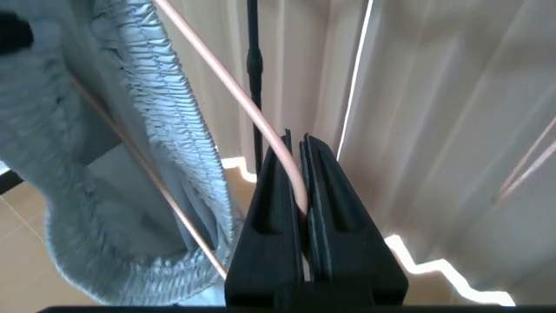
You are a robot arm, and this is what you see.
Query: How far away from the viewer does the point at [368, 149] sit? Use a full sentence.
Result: The depth of the point at [368, 149] is 84.0 cm.
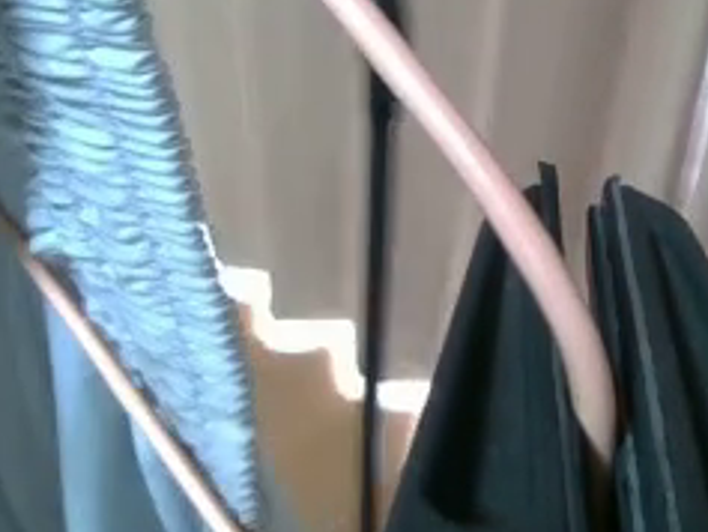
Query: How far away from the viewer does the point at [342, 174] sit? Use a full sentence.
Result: The depth of the point at [342, 174] is 106.6 cm.
